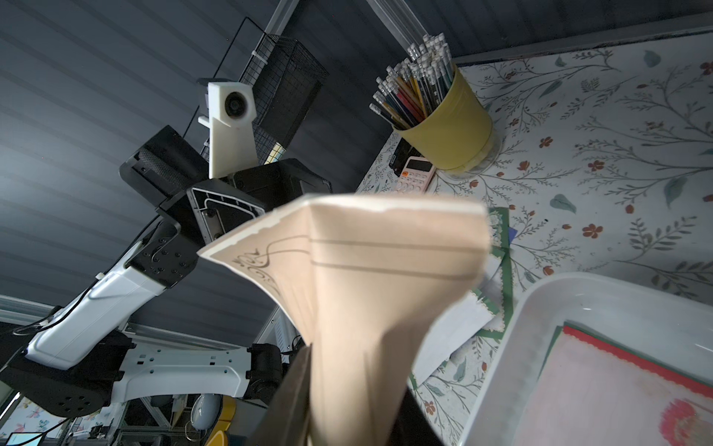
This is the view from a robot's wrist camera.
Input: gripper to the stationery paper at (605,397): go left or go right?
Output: Compared with the jaws, the stationery paper at (605,397) is off to the right.
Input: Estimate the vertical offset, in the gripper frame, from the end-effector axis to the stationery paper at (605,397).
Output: To bring the jaws onto the stationery paper at (605,397) vertically in the wrist view, the gripper should travel 14.8 cm down.
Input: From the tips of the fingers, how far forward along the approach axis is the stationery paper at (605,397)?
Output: The forward distance from the fingertips along the gripper's pointing direction to the stationery paper at (605,397) is 7.5 cm.
